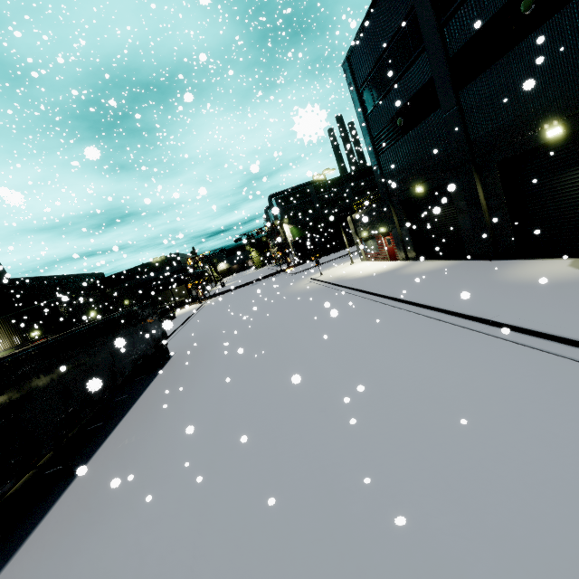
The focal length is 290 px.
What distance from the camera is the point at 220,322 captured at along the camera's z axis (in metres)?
26.1

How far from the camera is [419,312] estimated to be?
1147 centimetres

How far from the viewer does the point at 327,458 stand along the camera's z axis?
5.83m

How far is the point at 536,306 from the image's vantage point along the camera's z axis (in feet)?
27.2

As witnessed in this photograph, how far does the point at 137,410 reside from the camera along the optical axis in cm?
1209

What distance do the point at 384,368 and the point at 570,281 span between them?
6.56 meters

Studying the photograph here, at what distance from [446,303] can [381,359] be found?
396 cm

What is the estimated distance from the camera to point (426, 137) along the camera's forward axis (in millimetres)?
15844

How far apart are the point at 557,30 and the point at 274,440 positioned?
48.4 feet

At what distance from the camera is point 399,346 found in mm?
9461

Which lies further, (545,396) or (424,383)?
(424,383)

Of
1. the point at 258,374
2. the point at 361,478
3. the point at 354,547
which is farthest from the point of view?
the point at 258,374

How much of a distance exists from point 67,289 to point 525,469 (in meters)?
48.0

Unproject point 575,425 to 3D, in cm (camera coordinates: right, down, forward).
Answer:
(458, 218, 463)

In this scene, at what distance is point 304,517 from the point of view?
4.74 metres

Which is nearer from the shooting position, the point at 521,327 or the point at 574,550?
the point at 574,550

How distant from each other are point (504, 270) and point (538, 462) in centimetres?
1009

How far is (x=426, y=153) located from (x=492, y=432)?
51.5 feet

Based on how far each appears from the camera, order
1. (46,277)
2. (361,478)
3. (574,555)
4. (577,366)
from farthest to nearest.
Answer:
1. (46,277)
2. (577,366)
3. (361,478)
4. (574,555)

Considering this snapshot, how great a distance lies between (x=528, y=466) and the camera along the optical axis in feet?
14.0

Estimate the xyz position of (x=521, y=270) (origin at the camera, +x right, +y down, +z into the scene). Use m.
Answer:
(9.27, -0.78, 11.56)

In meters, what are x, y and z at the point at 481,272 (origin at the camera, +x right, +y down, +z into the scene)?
(8.62, -0.75, 12.98)

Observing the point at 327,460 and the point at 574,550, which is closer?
the point at 574,550
